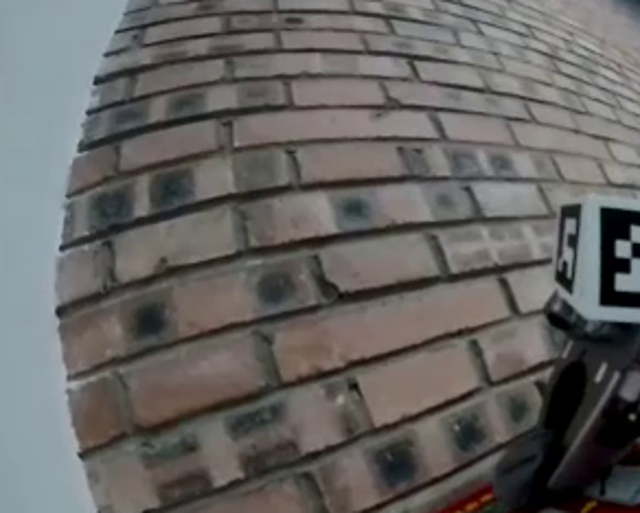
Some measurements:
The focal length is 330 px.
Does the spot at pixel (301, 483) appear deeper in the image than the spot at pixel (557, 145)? no
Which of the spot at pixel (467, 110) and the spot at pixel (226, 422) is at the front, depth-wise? the spot at pixel (226, 422)
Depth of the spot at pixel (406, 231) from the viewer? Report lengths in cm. 33.9 cm
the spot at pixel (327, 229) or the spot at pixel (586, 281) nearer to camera the spot at pixel (586, 281)
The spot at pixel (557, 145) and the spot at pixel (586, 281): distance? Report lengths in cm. 44.3 cm
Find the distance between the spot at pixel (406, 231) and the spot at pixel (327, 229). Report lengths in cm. 7.8 cm
